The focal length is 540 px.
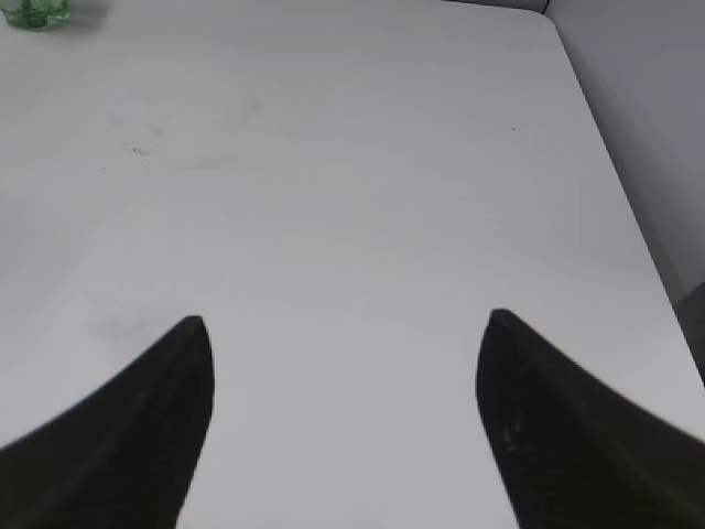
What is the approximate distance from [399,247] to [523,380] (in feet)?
0.989

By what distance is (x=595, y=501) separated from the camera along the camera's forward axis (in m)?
0.072

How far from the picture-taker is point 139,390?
86mm

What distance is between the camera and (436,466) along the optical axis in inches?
12.02

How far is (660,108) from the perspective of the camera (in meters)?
0.479

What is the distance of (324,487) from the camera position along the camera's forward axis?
0.291m

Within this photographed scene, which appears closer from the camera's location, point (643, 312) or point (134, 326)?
point (134, 326)

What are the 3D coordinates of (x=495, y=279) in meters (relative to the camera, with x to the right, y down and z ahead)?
(0.101, 0.025, 0.390)

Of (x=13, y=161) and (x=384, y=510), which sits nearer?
(x=384, y=510)

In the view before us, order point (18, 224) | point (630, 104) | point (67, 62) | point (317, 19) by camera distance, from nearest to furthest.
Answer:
point (18, 224), point (67, 62), point (630, 104), point (317, 19)

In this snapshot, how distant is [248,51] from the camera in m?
0.522

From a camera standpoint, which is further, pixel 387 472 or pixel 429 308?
pixel 429 308

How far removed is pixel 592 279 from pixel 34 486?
399mm

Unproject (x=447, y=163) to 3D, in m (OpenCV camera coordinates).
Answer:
(0.079, -0.069, 0.459)

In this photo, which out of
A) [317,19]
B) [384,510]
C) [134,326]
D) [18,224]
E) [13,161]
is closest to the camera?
[384,510]

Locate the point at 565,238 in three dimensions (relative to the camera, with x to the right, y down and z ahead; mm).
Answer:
(164, -5, 423)

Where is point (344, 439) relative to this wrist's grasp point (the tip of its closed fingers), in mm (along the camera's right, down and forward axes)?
(-5, 85, 187)

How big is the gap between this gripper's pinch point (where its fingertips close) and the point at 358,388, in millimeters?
216

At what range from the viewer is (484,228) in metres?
0.418

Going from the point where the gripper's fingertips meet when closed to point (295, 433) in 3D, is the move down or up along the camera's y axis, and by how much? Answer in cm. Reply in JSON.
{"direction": "down", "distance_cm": 8.1}

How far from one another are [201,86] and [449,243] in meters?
0.261

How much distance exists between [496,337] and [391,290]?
10.46 inches

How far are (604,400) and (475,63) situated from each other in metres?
0.522

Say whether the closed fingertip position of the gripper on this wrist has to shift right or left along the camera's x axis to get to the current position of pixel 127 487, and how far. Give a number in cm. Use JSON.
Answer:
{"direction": "left", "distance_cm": 3.1}

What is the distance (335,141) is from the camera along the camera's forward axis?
0.459 metres

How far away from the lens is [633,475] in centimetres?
6.5

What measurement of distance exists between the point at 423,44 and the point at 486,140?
0.149 m
